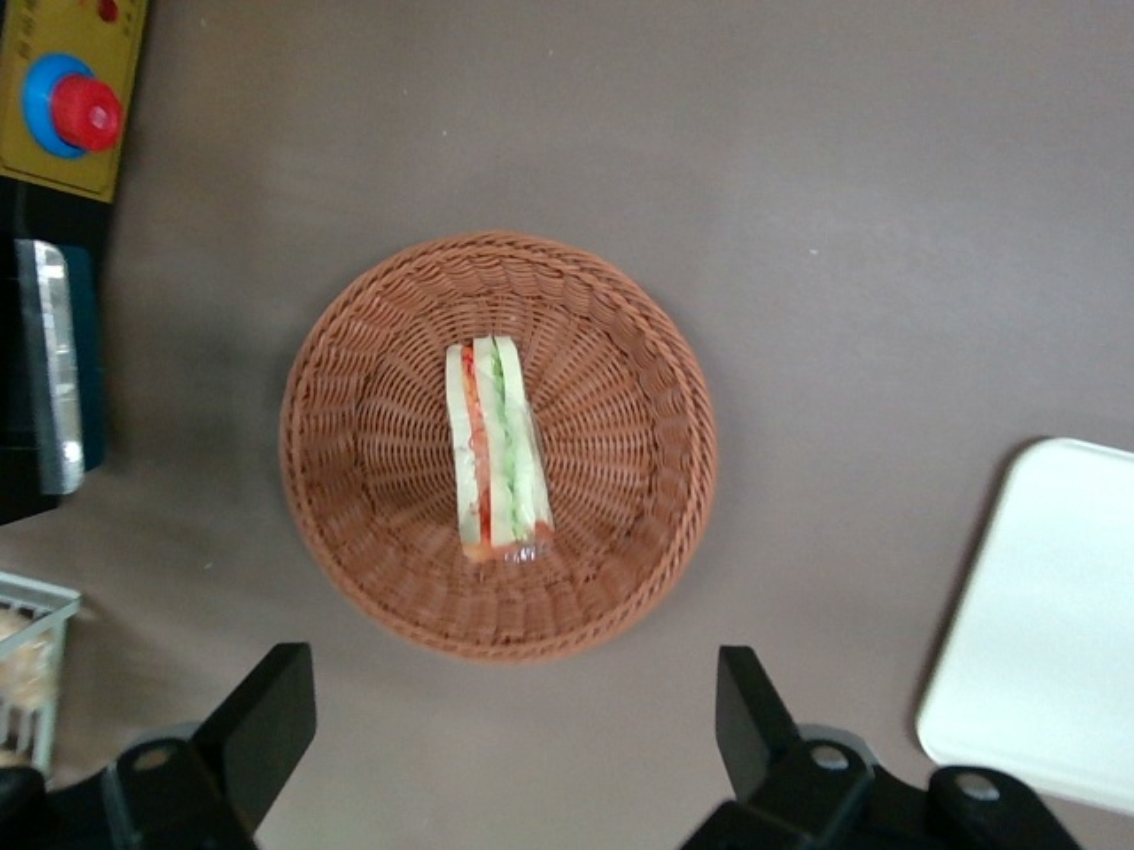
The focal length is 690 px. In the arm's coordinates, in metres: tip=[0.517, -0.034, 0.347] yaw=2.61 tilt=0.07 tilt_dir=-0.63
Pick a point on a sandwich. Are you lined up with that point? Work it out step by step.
Sandwich: at (495, 450)
Going straight down, the gripper lands at: (586, 434)
Gap right in the picture ≈ -0.053 m
Gap up in the picture ≈ 0.001 m
Picture right, in the arm's axes = (cos(yaw), sin(yaw)) = (cos(2.61), sin(2.61)) = (-0.862, 0.507)
Picture up, in the arm's axes = (-sin(yaw), cos(yaw)) = (-0.507, -0.862)
Move = gap right × picture right + gap up × picture up = -0.053 × (-0.862, 0.507) + 0.001 × (-0.507, -0.862) = (0.045, -0.028) m
New position = tip + move = (0.517, -0.034) + (0.045, -0.028) = (0.562, -0.062) m
Distance to move = √(0.045² + (-0.028)²) = 0.053 m
Lined up (within 0.02 m)? 0.053 ≥ 0.02, so no
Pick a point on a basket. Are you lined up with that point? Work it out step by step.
Basket: at (372, 532)
Going straight down, the gripper lands at: (586, 434)
Gap right in the picture ≈ -0.158 m
Gap up in the picture ≈ -0.072 m
Picture right, in the arm's axes = (cos(yaw), sin(yaw)) = (cos(2.61), sin(2.61)) = (-0.862, 0.507)
Picture up, in the arm's axes = (-sin(yaw), cos(yaw)) = (-0.507, -0.862)
Move = gap right × picture right + gap up × picture up = -0.158 × (-0.862, 0.507) + (-0.072) × (-0.507, -0.862) = (0.173, -0.018) m
New position = tip + move = (0.517, -0.034) + (0.173, -0.018) = (0.690, -0.052) m
Distance to move = √(0.173² + (-0.018)²) = 0.174 m
Lined up (within 0.02 m)? 0.174 ≥ 0.02, so no
